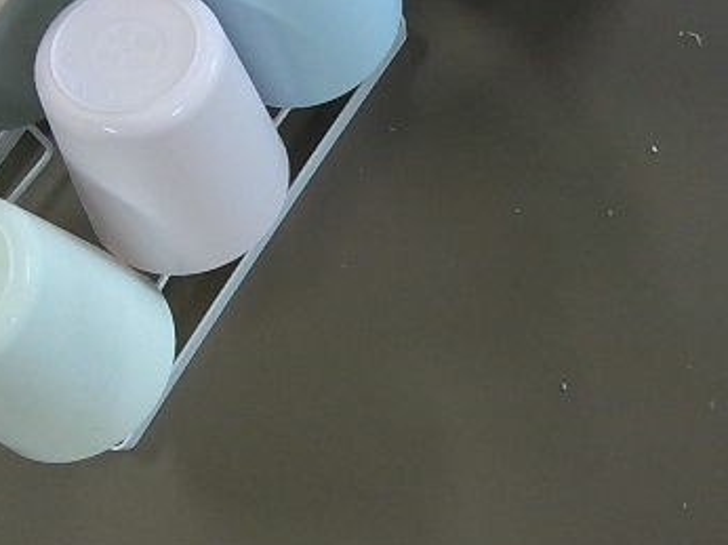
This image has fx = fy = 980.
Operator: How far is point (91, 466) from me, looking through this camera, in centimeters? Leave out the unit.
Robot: 42.3
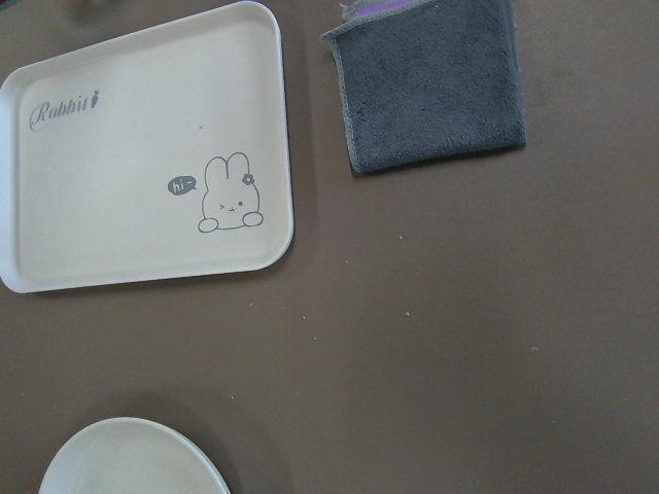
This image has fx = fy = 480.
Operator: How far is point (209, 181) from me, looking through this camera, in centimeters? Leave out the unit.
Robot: 40.1
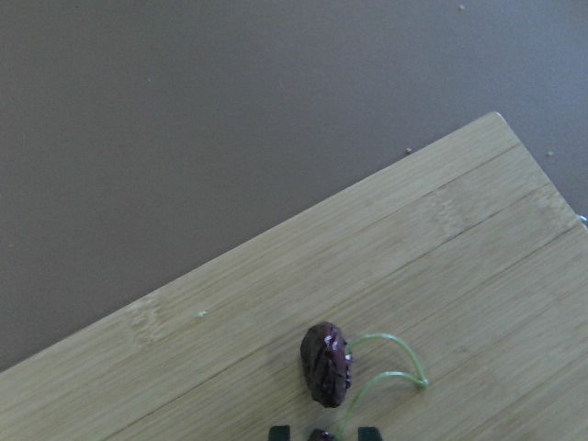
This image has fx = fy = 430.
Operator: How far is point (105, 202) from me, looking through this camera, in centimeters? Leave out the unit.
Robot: 19.9
